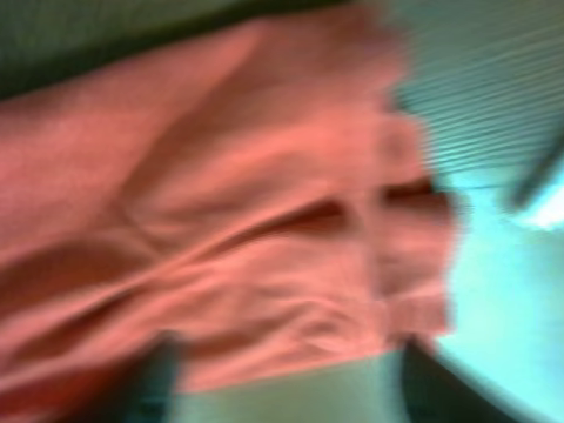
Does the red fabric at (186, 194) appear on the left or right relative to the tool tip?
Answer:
Left.
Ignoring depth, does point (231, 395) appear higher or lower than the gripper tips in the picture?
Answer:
Lower.
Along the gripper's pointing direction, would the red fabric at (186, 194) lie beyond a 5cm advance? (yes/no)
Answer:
Yes.
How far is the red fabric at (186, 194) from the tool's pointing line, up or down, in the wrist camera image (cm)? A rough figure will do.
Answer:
1cm up.
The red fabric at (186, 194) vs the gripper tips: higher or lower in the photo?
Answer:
Higher.
